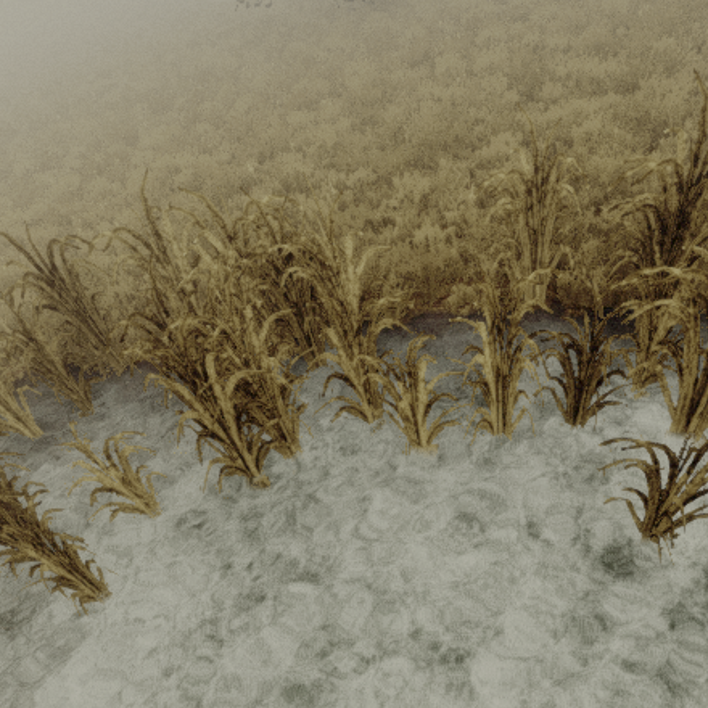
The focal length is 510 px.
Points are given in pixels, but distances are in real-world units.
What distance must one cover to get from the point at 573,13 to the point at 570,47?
1201 mm

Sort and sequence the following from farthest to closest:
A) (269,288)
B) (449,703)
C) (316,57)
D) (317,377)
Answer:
(316,57) → (317,377) → (269,288) → (449,703)

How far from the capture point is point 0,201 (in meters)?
11.1

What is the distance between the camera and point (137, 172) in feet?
34.7

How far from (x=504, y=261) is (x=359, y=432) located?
2374 mm

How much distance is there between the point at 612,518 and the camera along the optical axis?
151 inches

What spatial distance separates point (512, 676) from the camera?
3200 millimetres

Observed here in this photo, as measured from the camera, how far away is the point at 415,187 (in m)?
7.14

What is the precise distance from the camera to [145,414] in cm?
566

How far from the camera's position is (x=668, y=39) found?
9195 mm

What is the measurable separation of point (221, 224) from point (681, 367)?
3777 mm

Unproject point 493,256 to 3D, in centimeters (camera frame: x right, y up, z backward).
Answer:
(157, 107, -602)

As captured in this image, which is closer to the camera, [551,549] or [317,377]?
[551,549]

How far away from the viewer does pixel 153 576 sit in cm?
418

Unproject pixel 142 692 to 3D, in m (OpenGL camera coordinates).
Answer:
(-1.54, -2.46, -3.49)

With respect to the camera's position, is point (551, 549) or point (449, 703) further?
point (551, 549)

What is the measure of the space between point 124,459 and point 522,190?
14.0 ft

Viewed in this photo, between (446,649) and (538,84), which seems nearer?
(446,649)

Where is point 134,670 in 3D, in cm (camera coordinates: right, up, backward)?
(-165, -238, -362)

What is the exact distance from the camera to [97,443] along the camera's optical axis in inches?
216

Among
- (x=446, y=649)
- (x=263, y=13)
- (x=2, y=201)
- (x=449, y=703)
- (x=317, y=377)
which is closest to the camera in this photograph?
(x=449, y=703)

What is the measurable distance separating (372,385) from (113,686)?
3068 mm
